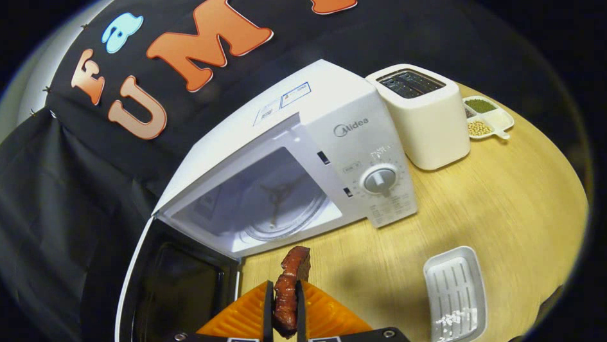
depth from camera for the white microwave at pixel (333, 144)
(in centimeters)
That's 21.0cm.
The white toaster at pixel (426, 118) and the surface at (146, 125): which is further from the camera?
The surface at (146, 125), by depth.
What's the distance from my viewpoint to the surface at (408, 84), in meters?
The depth is 0.326m.
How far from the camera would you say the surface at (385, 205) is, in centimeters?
About 27.5cm.
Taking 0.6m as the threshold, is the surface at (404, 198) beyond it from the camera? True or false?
False
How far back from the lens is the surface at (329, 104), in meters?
About 0.189m from the camera.
